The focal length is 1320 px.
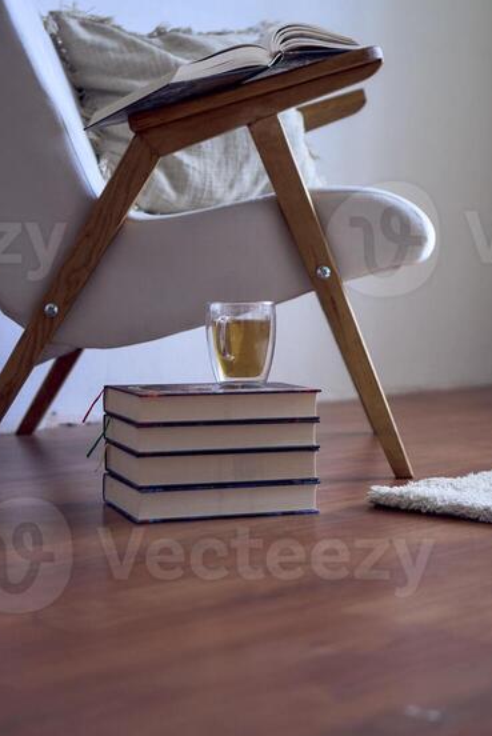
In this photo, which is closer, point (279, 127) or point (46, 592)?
point (46, 592)

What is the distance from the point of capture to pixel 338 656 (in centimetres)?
110

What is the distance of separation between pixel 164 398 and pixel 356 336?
452 millimetres

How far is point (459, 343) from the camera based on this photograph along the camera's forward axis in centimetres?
380

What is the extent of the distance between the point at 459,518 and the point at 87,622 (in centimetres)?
63

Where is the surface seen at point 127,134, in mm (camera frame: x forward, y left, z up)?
(2464, 224, 440)

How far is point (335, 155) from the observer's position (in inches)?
132

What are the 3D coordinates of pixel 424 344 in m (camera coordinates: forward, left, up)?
(3.67, -0.50, 0.07)

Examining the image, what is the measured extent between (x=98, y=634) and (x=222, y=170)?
4.93 feet

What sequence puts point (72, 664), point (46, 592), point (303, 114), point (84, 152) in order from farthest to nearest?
point (303, 114) → point (84, 152) → point (46, 592) → point (72, 664)

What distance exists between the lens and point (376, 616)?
1.22 metres

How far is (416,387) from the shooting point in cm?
365

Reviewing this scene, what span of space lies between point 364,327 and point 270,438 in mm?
1866

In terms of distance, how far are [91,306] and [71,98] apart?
1.71ft

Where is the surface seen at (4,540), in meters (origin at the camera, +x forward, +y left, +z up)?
(1.56, 0.28, -0.20)

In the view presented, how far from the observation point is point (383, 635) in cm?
116

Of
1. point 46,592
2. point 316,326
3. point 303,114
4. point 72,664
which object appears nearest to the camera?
point 72,664

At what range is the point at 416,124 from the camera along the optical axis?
11.8 feet

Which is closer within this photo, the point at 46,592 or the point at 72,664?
the point at 72,664

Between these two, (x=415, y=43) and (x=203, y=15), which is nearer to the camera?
(x=203, y=15)

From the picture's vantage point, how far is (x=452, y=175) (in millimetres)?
3733

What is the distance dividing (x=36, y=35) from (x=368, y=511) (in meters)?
1.01

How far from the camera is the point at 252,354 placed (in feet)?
5.91
